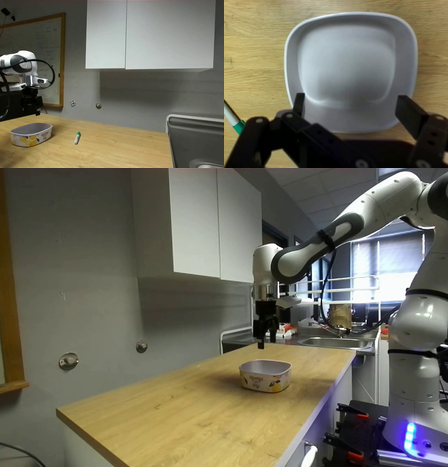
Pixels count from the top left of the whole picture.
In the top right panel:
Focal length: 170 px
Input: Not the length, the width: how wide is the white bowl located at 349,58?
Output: approximately 176 mm
